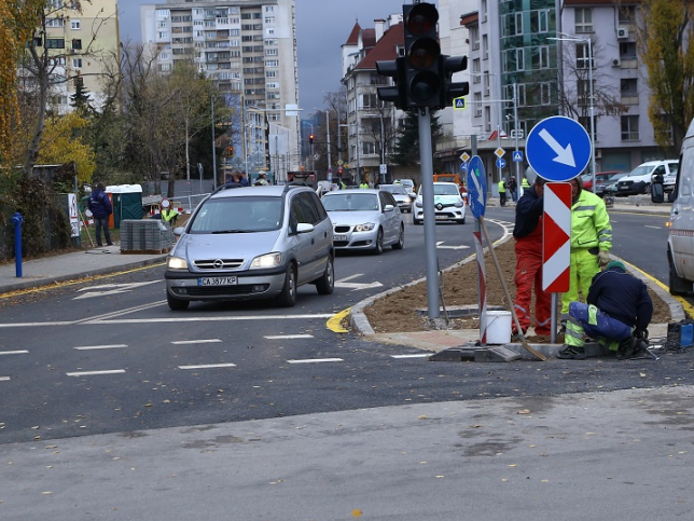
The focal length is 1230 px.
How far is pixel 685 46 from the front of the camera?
58.2 meters

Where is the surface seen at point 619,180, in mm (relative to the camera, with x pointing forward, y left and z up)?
(69707, -15544, 4549)

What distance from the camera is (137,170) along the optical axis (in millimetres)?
74779

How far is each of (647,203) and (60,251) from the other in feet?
120

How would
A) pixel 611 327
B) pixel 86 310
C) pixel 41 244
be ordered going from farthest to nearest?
pixel 41 244, pixel 86 310, pixel 611 327

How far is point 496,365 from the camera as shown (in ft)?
37.6

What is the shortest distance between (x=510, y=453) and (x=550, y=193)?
4.58m

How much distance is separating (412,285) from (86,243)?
20189 millimetres

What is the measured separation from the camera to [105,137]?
231ft

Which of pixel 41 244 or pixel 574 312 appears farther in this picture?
pixel 41 244

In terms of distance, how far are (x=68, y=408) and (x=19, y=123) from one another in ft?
68.9

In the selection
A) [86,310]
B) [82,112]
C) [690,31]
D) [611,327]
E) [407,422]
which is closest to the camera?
[407,422]

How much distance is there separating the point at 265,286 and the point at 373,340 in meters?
3.90

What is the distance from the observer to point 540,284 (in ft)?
43.3

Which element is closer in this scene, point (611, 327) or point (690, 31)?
point (611, 327)

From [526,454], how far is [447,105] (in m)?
6.16

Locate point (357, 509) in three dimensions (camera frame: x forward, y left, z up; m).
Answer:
(6.35, -0.05, -1.27)

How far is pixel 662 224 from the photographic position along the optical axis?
4094 centimetres

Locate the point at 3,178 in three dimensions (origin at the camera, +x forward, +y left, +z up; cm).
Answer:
(2992, 821, 197)

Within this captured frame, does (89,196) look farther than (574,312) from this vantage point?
Yes

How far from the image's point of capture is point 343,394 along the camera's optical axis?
10075 millimetres

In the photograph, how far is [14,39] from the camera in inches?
1045

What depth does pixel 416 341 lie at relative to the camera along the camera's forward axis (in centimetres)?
1321
